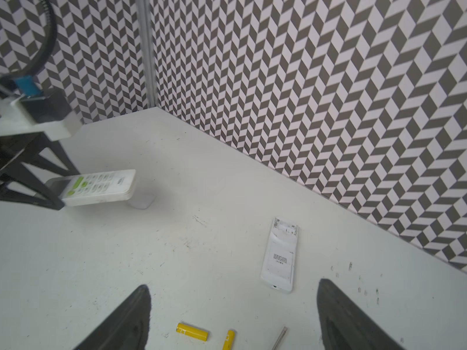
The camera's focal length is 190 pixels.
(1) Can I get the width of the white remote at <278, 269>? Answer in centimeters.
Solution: Maybe 5.3 centimetres.
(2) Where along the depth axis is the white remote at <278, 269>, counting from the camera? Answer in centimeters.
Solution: It's about 33.7 centimetres away.
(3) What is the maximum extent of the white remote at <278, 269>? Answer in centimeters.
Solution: 13.8 centimetres, roughly.
